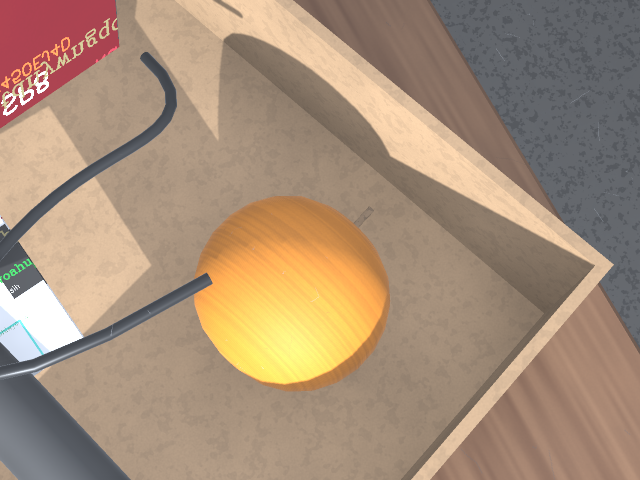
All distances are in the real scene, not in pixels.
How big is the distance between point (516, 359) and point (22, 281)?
15.9 centimetres

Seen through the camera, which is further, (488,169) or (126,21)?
(126,21)

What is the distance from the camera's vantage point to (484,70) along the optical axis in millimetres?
1404

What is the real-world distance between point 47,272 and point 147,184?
0.051 m

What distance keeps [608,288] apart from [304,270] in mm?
1065

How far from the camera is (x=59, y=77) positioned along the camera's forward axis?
0.347 m

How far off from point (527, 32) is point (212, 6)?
1090 mm

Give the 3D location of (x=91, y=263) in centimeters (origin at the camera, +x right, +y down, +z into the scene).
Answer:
(-8.8, 0.9, 39.7)

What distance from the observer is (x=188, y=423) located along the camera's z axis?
38.0 centimetres

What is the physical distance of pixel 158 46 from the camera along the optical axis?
423mm

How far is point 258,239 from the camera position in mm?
332

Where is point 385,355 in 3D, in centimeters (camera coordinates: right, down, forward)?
(2.5, 4.4, 38.8)

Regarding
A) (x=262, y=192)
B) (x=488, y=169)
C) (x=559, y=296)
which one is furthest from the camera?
(x=262, y=192)

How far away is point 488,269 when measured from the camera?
398 mm

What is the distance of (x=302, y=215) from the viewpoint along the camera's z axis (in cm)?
33.8

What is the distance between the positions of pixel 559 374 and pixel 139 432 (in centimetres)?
15.9

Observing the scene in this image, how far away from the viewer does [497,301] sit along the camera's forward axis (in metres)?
0.395

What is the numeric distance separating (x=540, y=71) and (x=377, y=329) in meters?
1.127

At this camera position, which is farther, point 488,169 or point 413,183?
point 413,183

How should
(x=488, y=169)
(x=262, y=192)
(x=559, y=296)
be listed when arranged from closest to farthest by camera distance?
1. (x=488, y=169)
2. (x=559, y=296)
3. (x=262, y=192)

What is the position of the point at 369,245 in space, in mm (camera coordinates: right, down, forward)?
(17, 2, 347)

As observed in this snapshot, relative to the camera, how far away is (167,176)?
407mm
